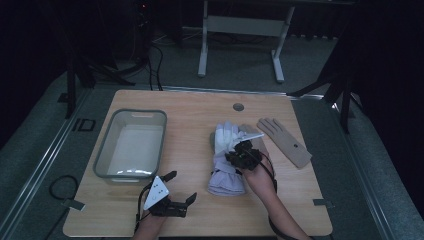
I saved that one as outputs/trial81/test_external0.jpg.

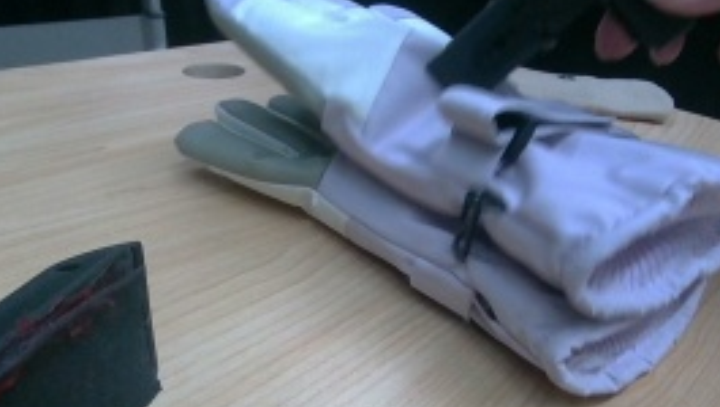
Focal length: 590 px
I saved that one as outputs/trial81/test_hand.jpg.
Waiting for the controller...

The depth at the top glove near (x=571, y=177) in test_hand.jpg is 18.1 cm.
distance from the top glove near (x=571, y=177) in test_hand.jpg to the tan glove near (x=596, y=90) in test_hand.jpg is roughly 32.1 cm
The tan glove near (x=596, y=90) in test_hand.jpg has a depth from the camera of 46.7 cm.
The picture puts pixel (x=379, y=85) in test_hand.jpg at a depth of 22.8 cm.
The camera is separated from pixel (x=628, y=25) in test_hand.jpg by 20.5 cm.
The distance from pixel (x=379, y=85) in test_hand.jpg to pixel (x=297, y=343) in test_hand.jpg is 10.1 cm.
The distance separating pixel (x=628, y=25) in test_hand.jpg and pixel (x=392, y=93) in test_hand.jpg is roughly 8.6 cm.
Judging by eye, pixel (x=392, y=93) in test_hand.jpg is 22.8 cm from the camera.
